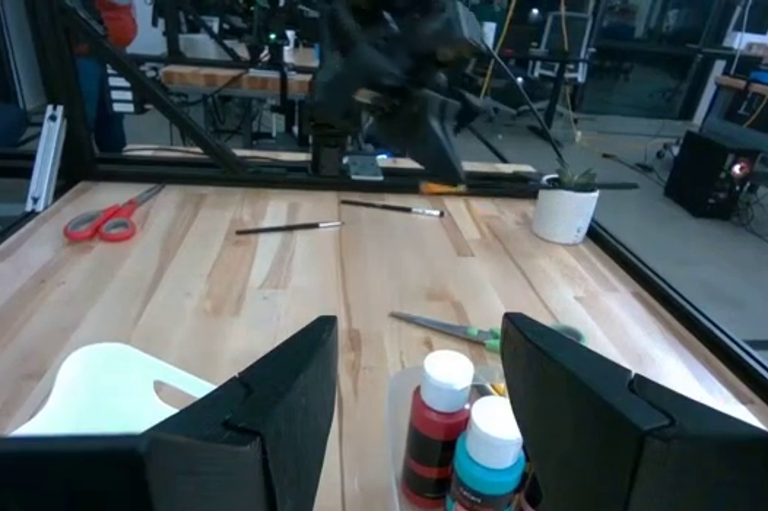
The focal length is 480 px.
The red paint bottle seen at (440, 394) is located 14 centimeters from the end effector's fingertips.
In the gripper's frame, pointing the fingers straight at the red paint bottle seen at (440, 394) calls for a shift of 2 centimeters to the right and 9 centimeters down.
